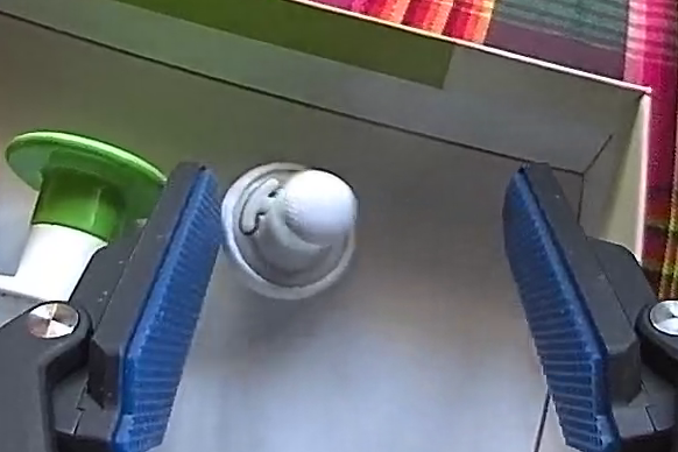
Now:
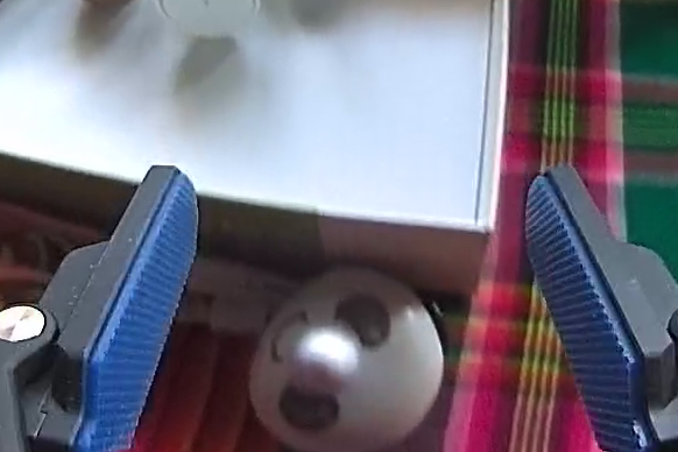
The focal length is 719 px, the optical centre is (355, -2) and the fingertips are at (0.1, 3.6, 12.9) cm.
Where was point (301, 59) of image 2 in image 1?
[243, 418]
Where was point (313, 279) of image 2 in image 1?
out of view
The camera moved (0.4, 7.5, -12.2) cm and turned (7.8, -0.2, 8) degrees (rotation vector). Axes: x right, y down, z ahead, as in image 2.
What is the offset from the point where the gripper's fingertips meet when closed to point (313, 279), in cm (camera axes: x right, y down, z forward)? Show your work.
Match in image 1: out of view, so can't triangulate
Depth: about 16.1 cm
Right of the camera: about -1.0 cm
Down from the camera: about 6.6 cm
From the fingertips = (right, down, depth) - fingertips = (-1.0, 6.6, 16.1) - (0.1, 3.6, 12.9) = (-1.1, 3.0, 3.2) cm
Is that point where the fingertips would close? no
